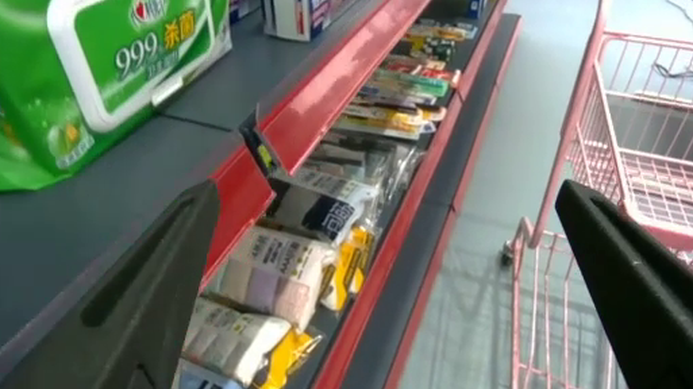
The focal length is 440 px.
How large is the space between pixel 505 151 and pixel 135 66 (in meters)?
1.667

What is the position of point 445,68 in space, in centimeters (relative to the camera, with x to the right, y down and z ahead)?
(26.5, -33.3, 118.6)

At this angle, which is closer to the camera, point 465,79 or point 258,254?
point 258,254

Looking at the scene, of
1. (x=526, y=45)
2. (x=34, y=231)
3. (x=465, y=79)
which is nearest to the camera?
(x=34, y=231)

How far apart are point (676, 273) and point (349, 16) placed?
365mm

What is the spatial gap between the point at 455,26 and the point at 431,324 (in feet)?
2.929

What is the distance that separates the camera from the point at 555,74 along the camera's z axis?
222.6 cm

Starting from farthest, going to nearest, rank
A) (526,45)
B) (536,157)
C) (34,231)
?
(526,45) → (536,157) → (34,231)

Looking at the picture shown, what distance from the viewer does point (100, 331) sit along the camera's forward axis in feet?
0.252

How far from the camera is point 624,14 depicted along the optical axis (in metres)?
2.789

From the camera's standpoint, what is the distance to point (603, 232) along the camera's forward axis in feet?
0.342

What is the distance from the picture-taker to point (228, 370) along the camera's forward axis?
0.544 metres

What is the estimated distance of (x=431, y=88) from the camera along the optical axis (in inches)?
43.48

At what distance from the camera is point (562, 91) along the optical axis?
2114 mm

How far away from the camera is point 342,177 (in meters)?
0.733

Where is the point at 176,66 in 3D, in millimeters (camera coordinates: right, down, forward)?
(-107, -80, 288)

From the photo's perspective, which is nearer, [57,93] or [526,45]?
[57,93]

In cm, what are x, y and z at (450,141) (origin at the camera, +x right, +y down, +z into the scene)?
(36.6, -18.3, 154.8)

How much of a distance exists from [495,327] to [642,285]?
3.925 feet

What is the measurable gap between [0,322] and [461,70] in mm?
1156

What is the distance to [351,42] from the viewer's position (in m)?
0.377

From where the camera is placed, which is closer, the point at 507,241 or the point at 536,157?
the point at 507,241

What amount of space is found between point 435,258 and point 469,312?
18.0 centimetres
